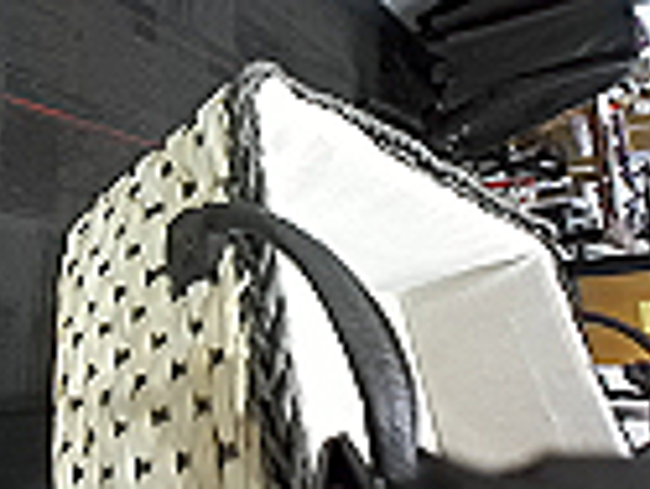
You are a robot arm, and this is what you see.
As seen in the photo, which lies farther from the camera: the point at (595, 106) or the point at (434, 49)?
A. the point at (434, 49)
B. the point at (595, 106)
=> A
Please tell me the depth of the point at (392, 85) as seen from the camera.
A. 133 cm
B. 232 cm
C. 76 cm
=> B
Work out how far the point at (564, 44) is from the camera's viewpoint.
A. 337 cm
B. 71 cm
C. 155 cm
D. 733 cm
=> C
What distance is there between the point at (631, 39) and the point at (434, 49)?
A. 23 cm
B. 49 cm
C. 105 cm
D. 11 cm
=> C
I want to know how far the point at (637, 299) is from the camera.
A. 484 cm
B. 825 cm
C. 2401 cm
D. 1408 cm
=> A
